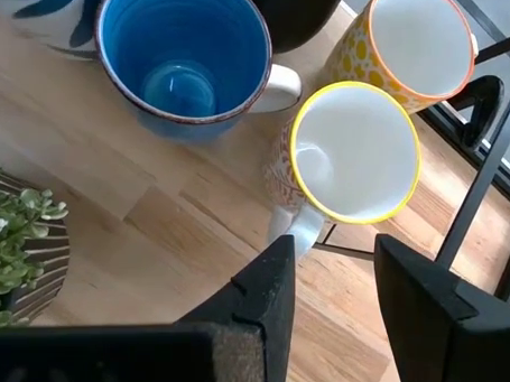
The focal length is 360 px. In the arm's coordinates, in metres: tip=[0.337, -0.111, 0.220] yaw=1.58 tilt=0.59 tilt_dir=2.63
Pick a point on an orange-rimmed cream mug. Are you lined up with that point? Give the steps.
Orange-rimmed cream mug: at (406, 48)
Going straight down, the gripper lands at: (235, 243)
Error right in the image ≈ 0.102 m
Error up in the image ≈ 0.140 m
Image right, in the arm's axes = (cos(yaw), sin(yaw)) = (cos(1.58), sin(1.58)) = (-0.009, 1.000)
Image up, in the arm's axes = (-sin(yaw), cos(yaw)) = (-1.000, -0.009)
Move = error right × image right + error up × image up = 0.102 × (-0.009, 1.000) + 0.140 × (-1.000, -0.009) = (-0.141, 0.101) m
New position = tip + move = (0.337, -0.111) + (-0.141, 0.101) = (0.196, -0.010) m
Distance to move = √((-0.141)² + 0.101²) = 0.173 m
Lined up (within 0.02 m)? 0.173 ≥ 0.02, so no
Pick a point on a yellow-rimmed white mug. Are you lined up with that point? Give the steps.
Yellow-rimmed white mug: at (339, 124)
Going straight down, the gripper lands at: (235, 243)
Error right in the image ≈ 0.050 m
Error up in the image ≈ 0.078 m
Image right, in the arm's axes = (cos(yaw), sin(yaw)) = (cos(1.58), sin(1.58)) = (-0.009, 1.000)
Image up, in the arm's axes = (-sin(yaw), cos(yaw)) = (-1.000, -0.009)
Move = error right × image right + error up × image up = 0.050 × (-0.009, 1.000) + 0.078 × (-1.000, -0.009) = (-0.078, 0.049) m
New position = tip + move = (0.337, -0.111) + (-0.078, 0.049) = (0.259, -0.062) m
Distance to move = √((-0.078)² + 0.049²) = 0.092 m
Lined up (within 0.02 m)? 0.092 ≥ 0.02, so no
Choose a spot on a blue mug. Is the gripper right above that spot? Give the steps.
Blue mug: at (184, 40)
Going straight down, the gripper lands at: (235, 243)
Error right in the image ≈ -0.050 m
Error up in the image ≈ 0.136 m
Image right, in the arm's axes = (cos(yaw), sin(yaw)) = (cos(1.58), sin(1.58)) = (-0.009, 1.000)
Image up, in the arm's axes = (-sin(yaw), cos(yaw)) = (-1.000, -0.009)
Move = error right × image right + error up × image up = -0.050 × (-0.009, 1.000) + 0.136 × (-1.000, -0.009) = (-0.136, -0.051) m
New position = tip + move = (0.337, -0.111) + (-0.136, -0.051) = (0.201, -0.162) m
Distance to move = √((-0.136)² + (-0.051)²) = 0.145 m
Lined up (within 0.02 m)? 0.145 ≥ 0.02, so no
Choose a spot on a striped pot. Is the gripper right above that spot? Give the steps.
Striped pot: at (25, 300)
Going straight down, the gripper lands at: (235, 243)
Error right in the image ≈ -0.114 m
Error up in the image ≈ -0.026 m
Image right, in the arm's axes = (cos(yaw), sin(yaw)) = (cos(1.58), sin(1.58)) = (-0.009, 1.000)
Image up, in the arm's axes = (-sin(yaw), cos(yaw)) = (-1.000, -0.009)
Move = error right × image right + error up × image up = -0.114 × (-0.009, 1.000) + (-0.026) × (-1.000, -0.009) = (0.027, -0.114) m
New position = tip + move = (0.337, -0.111) + (0.027, -0.114) = (0.364, -0.225) m
Distance to move = √(0.027² + (-0.114)²) = 0.117 m
Lined up (within 0.02 m)? 0.117 ≥ 0.02, so no
